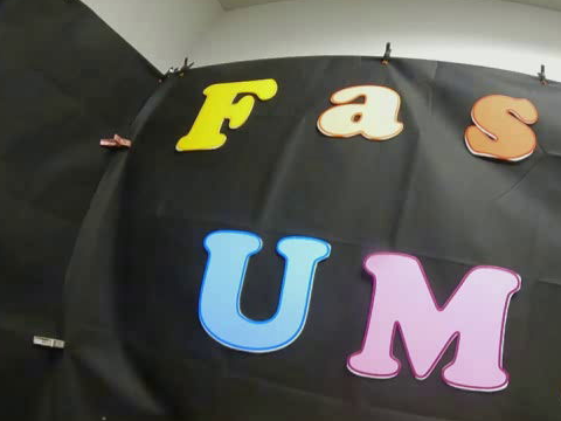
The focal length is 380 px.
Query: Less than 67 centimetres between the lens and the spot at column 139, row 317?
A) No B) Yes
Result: A) No
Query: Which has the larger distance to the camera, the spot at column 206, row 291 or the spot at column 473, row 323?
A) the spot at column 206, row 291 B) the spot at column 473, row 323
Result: A) the spot at column 206, row 291
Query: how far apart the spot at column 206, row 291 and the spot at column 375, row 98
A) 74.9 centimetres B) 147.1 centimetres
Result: A) 74.9 centimetres
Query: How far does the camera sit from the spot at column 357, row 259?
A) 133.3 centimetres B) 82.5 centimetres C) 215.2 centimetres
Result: B) 82.5 centimetres
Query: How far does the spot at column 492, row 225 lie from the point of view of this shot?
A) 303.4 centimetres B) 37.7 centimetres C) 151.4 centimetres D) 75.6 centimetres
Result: D) 75.6 centimetres
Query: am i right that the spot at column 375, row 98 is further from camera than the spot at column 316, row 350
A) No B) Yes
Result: B) Yes
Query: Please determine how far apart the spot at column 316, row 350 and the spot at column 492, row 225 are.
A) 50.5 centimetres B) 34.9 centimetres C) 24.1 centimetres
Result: A) 50.5 centimetres
